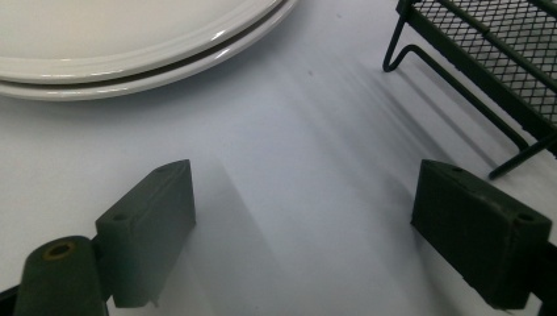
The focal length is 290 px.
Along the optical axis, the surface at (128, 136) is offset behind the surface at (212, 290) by 2.9 cm.
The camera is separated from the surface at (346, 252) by 9.6 cm.
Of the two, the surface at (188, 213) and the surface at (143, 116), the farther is the surface at (143, 116).
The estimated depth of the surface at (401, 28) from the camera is 11.3 cm.
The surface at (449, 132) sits 11.8 cm from the camera.
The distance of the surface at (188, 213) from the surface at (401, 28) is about 10.6 cm.
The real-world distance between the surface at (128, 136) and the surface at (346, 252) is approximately 9.9 cm.
